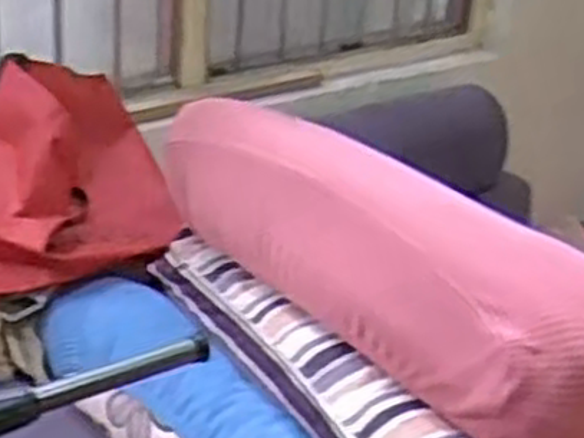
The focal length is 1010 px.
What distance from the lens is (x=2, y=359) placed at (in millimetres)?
1463

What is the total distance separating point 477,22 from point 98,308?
4.739ft

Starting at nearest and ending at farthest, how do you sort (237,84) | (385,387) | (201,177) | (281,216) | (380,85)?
(385,387) → (281,216) → (201,177) → (237,84) → (380,85)

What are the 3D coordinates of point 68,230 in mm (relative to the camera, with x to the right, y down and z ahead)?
(-350, 18, 1595)

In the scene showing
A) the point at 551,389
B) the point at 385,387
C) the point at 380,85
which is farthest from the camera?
the point at 380,85

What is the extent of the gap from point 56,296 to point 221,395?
0.369 meters

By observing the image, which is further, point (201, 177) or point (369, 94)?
point (369, 94)

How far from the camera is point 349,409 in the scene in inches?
43.74

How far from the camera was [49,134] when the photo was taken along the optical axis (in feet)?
4.780

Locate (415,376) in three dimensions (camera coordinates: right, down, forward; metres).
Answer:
(0.134, 0.171, 1.091)

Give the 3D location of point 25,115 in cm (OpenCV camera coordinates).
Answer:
(-39.0, -15.1, 149.4)

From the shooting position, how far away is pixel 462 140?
2053 millimetres

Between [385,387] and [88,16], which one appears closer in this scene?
[385,387]

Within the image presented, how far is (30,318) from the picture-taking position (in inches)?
57.33

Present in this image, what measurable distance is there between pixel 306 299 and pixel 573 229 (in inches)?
68.47

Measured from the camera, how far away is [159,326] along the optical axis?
1380 millimetres

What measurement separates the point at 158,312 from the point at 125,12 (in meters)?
0.699

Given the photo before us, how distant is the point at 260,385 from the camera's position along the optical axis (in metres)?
1.223

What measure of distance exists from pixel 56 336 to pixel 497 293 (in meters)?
0.699

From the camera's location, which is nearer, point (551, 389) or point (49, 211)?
point (551, 389)

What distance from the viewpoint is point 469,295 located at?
1009mm

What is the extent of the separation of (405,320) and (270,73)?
3.837ft

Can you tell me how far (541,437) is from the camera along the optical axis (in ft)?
3.112
